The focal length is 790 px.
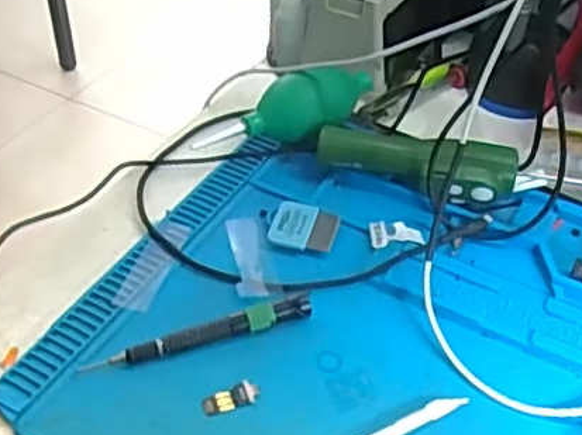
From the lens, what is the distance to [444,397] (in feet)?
1.420

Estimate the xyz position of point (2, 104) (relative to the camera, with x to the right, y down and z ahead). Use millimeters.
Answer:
(-642, -251, 1797)

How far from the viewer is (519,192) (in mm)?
551

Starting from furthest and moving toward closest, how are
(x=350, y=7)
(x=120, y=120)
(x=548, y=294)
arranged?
1. (x=120, y=120)
2. (x=350, y=7)
3. (x=548, y=294)

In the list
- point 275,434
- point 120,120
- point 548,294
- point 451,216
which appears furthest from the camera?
point 120,120

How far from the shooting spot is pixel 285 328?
0.461m

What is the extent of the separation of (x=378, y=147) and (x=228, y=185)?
0.108m

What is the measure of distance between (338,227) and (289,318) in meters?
0.085

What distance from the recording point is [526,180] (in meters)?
0.555

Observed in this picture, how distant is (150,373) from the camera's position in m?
0.439

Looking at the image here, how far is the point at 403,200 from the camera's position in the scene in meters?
0.547

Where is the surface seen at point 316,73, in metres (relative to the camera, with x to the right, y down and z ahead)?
(0.018, -0.102, 0.560)

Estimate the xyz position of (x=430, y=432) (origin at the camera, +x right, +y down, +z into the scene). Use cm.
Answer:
(7.4, 11.5, 41.7)

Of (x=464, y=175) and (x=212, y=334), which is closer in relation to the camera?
(x=212, y=334)

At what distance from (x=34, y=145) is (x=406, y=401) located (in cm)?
158.1

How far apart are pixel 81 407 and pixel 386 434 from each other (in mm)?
163

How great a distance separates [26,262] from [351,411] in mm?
227

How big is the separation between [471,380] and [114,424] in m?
0.196

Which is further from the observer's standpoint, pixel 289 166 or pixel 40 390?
pixel 289 166

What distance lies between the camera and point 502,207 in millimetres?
546

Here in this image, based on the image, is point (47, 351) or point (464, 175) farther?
point (464, 175)

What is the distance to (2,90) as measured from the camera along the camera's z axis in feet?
5.887

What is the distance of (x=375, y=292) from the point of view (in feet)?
1.584
